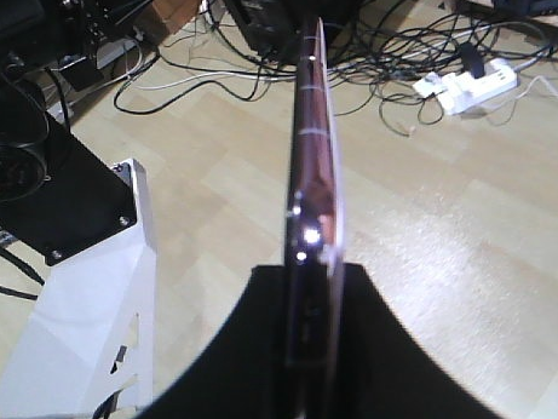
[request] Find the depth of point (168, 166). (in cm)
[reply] The range from the camera to point (168, 166) is 172.2 centimetres.
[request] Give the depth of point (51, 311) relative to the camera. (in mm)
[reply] The camera is separated from point (51, 311) by 619 millimetres.
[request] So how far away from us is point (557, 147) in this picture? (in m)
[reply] From the viewpoint of this photo, point (557, 147) is 1.295 metres away.
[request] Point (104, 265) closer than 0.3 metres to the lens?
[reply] No
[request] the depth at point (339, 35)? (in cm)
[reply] The z-distance from the camera to point (339, 35) is 170.7 centimetres.
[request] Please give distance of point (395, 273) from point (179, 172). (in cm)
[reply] A string stretched from point (395, 273) to point (179, 172) would measure 71.1 centimetres.
